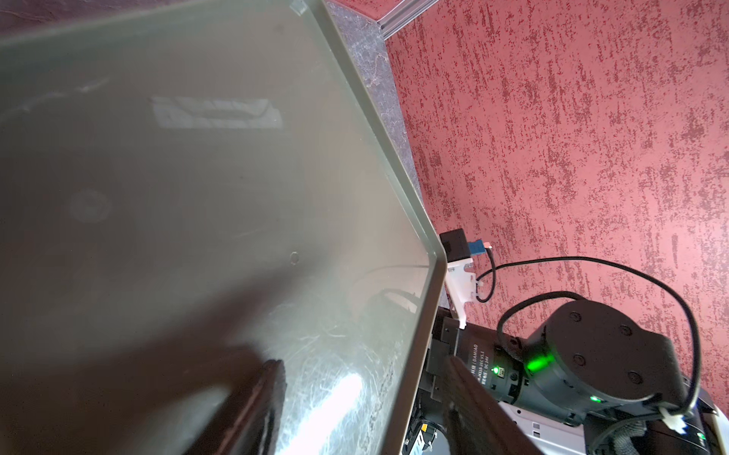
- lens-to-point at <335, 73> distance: 13.9 cm
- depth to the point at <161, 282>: 7.6 cm
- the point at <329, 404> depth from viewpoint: 12.2 cm
